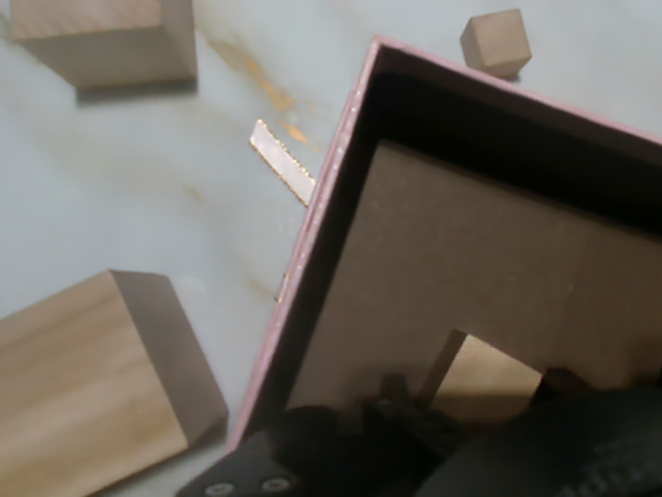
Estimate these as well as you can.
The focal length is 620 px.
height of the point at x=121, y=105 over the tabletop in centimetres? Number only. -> 0.0
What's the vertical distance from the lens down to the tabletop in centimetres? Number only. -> 24.6
